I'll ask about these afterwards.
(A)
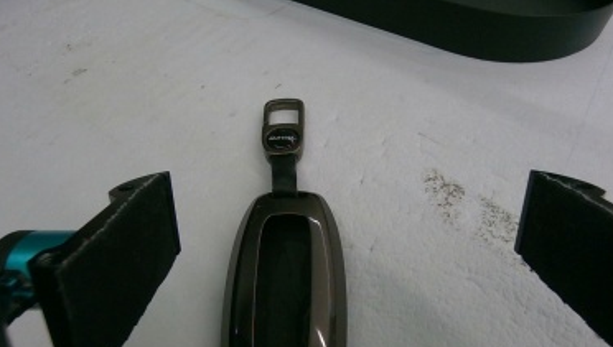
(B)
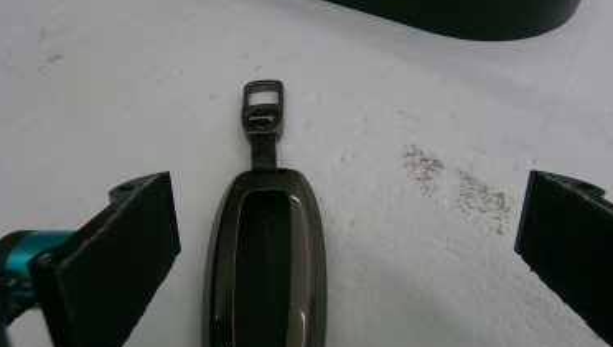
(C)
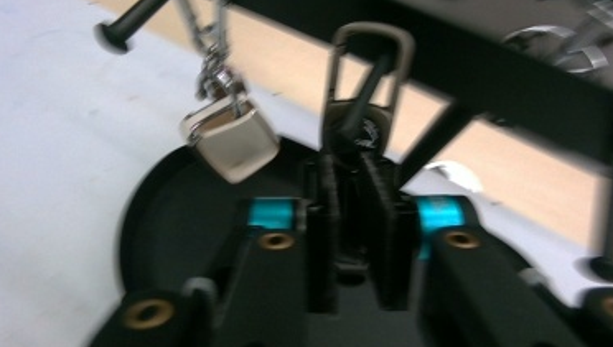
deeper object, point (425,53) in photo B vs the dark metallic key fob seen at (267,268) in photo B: point (425,53) in photo B
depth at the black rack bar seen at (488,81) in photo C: 110 mm
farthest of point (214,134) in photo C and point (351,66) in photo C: point (351,66) in photo C
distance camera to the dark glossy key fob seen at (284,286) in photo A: 123 mm
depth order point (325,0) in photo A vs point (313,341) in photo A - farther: point (325,0) in photo A
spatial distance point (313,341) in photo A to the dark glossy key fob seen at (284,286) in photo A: 21 mm
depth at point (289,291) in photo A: 122 mm
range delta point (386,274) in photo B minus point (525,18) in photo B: -72 mm
